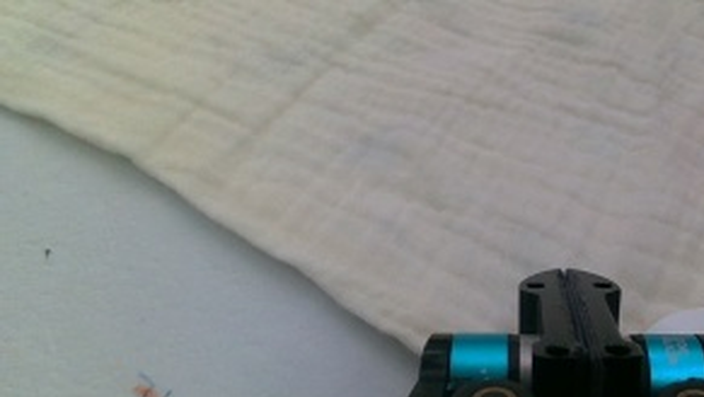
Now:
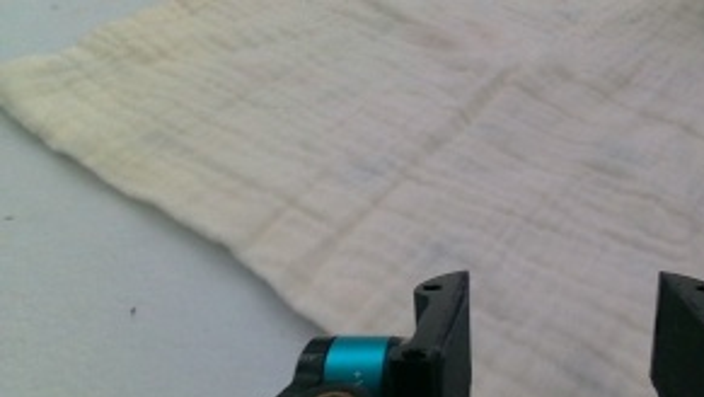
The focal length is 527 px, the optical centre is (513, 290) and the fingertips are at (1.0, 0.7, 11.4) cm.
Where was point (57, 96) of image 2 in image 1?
out of view
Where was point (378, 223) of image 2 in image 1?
[299, 118]
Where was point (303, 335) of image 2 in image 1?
[222, 247]
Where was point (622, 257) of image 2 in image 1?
[577, 133]
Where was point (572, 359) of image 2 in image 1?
[518, 245]
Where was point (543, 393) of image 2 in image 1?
[490, 287]
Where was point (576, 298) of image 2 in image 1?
[523, 180]
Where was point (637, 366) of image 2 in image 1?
[589, 248]
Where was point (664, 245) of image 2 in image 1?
[625, 117]
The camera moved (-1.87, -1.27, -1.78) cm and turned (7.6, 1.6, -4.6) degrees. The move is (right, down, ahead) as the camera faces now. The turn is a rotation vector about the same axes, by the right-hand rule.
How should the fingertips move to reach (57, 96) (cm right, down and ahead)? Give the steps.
Match in image 1: out of view, so can't triangulate
Estimated depth ≈ 19.9 cm
Right of the camera ≈ -17.4 cm
Down from the camera ≈ -7.4 cm
From the fingertips = (right, down, depth) - fingertips = (-17.4, -7.4, 19.9) - (1.0, 0.7, 11.4) = (-18.4, -8.1, 8.5) cm
Between the fingers? no
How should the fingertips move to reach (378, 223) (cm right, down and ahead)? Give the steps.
Match in image 1: (299, 118)
Lens distortion: small
Without the rotation = (299, 118) rotated by (-7.6, -1.6, 4.6) degrees = (301, 174)
Shift in x = 301 - 378 = -77 px
Pixels from centre = 301 - 513 = -212 px
Depth = (focal length × move right - pixels from centre × move ahead) / shift = (527 × (-1.87) - (-212) × (-1.78)) / (-77) = (-985.49 - 377.36) / (-77) = -1362.85 / (-77) = 17.7 cm
Right of the camera = (x - centre x) × depth / focal length = (378 - 513) × 17.7 / 527 = -4.5 cm
Down from the camera = (y - centre y) × depth / focal length = (223 - 290) × 17.7 / 527 = -2.3 cm
From the fingertips = (right, down, depth) - fingertips = (-4.5, -2.3, 17.7) - (1.0, 0.7, 11.4) = (-5.5, -3.0, 6.3) cm
Between the fingers? no
